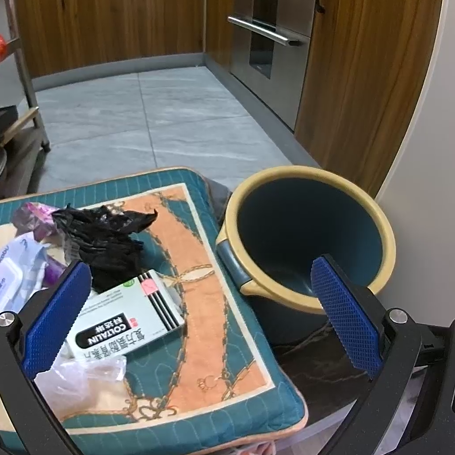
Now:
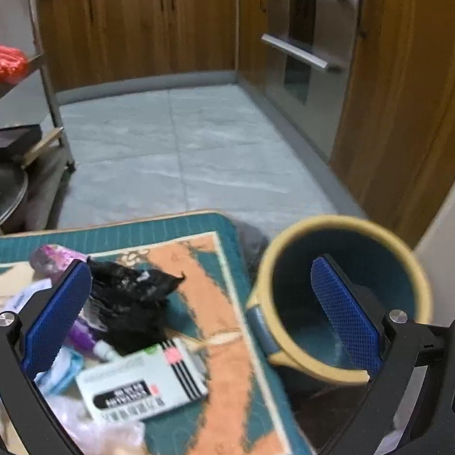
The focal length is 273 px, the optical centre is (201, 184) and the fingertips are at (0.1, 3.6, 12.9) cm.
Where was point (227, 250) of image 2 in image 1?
[196, 198]
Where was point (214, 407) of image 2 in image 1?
[193, 340]
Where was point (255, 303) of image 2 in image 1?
[224, 238]
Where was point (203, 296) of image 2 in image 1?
[176, 238]
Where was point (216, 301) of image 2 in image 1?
[188, 242]
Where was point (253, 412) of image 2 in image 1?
[232, 344]
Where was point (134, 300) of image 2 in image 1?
[111, 233]
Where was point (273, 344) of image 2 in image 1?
[244, 275]
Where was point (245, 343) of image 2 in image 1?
[218, 277]
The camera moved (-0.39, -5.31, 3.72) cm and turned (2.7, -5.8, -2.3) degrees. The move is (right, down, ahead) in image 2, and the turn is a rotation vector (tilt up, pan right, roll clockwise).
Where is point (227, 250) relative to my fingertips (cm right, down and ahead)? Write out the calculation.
In image 1: (196, 198)
Lens distortion: small
With the camera's turn undone = (196, 198) rotated by (-2.7, 5.8, 2.3) degrees = (223, 211)
Parallax in y = 211 - 250 = -39 px
Pixels from centre = 211 - 184 = 27 px
Depth = (focal length · move down - pixels from centre · move ahead) / parallax = (273 · (-5.31) - 27 · 3.72) / (-39) = (-1449.63 - 100.44) / (-39) = -1550.07 / (-39) = 39.7 cm
Right of the camera ≈ 3.8 cm
Down from the camera ≈ 9.9 cm
From the fingertips = (right, down, depth) - fingertips = (3.8, 9.9, 39.7) - (0.1, 3.6, 12.9) = (3.7, 6.3, 26.8) cm
Between the fingers? no
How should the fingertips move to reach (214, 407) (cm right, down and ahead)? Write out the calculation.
In image 1: (193, 340)
Lens distortion: too large to triangulate
Depth ≈ 21.8 cm
Right of the camera ≈ 1.3 cm
Down from the camera ≈ 23.6 cm
From the fingertips = (right, down, depth) - fingertips = (1.3, 23.6, 21.8) - (0.1, 3.6, 12.9) = (1.2, 20.0, 8.9) cm
Between the fingers? no
